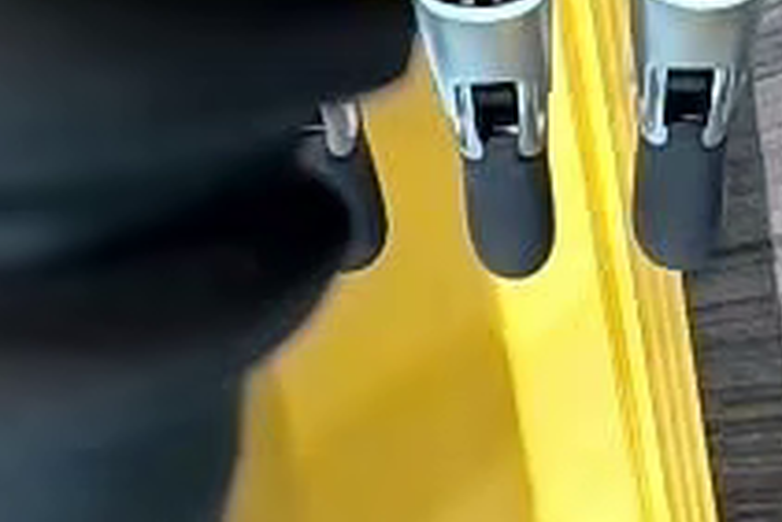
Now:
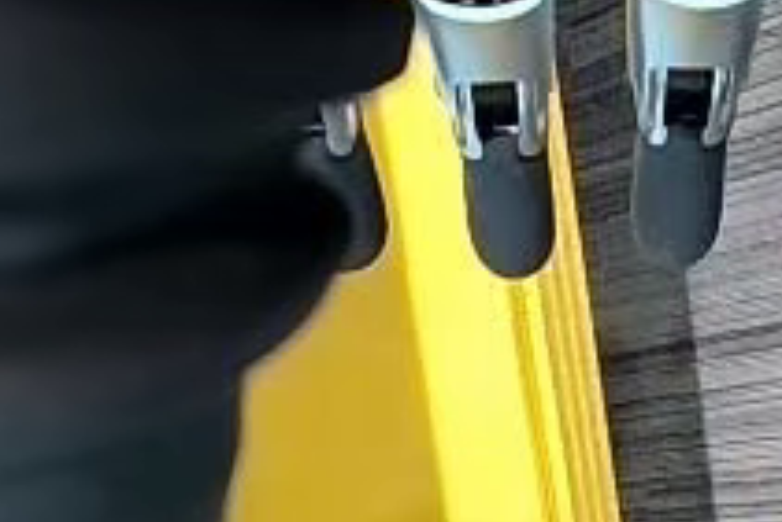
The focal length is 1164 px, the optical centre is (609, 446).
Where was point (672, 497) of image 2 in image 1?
[750, 408]
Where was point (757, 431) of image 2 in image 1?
out of view
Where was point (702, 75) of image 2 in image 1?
on the gripper
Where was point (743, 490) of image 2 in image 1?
out of view
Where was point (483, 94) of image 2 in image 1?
on the gripper
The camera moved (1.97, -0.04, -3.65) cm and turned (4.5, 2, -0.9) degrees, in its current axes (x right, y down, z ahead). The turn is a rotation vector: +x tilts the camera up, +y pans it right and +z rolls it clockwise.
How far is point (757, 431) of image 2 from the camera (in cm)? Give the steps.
In image 1: out of view, so can't triangulate
Estimated depth ~ 72.0 cm
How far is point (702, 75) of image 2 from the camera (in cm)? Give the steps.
In image 1: it moves with the camera, so can't triangulate
Estimated depth ~ 16.2 cm
